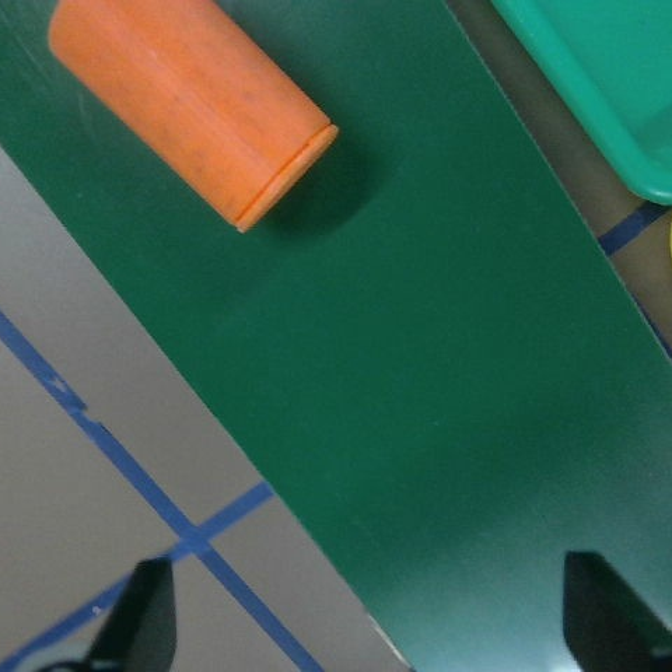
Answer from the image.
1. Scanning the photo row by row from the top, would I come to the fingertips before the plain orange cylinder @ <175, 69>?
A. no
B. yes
A
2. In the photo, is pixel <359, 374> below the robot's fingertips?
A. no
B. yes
A
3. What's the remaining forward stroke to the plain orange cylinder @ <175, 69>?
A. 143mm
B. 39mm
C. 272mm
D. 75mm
B
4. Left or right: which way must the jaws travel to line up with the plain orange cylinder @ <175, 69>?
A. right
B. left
B
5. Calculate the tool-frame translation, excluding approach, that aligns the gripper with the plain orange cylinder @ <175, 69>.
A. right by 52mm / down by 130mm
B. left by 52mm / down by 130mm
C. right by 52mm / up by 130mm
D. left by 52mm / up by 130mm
D
